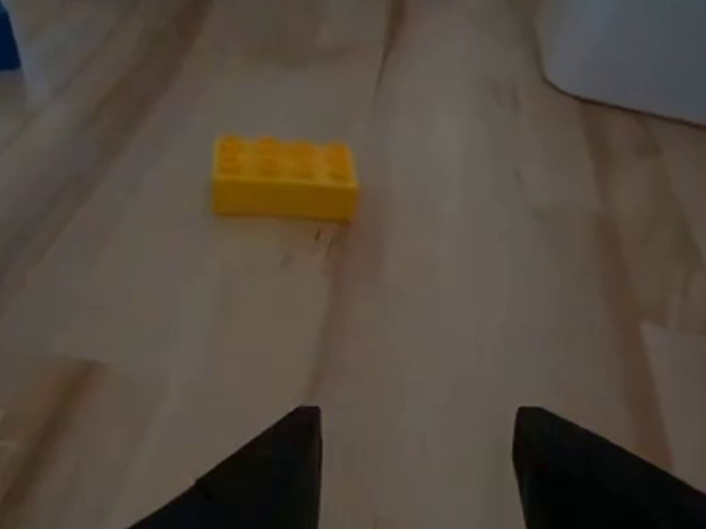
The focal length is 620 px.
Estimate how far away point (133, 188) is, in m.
0.28
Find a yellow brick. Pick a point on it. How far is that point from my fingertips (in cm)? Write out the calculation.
Where the fingertips would meet: pixel (426, 441), depth ≈ 11.0 cm
Yellow brick: pixel (277, 177), depth ≈ 27.1 cm
Ahead = object depth - fingertip depth = 27.1 - 11.0 = 16.1 cm
Right of the fingertips ≈ -5.0 cm
Down from the fingertips ≈ -8.7 cm
Straight-line distance = √(ahead² + right² + down²) = √(16.1² + (-5.0)² + (-8.7)²) = 19.0 cm
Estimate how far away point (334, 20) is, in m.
0.44
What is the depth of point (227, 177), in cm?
26.6
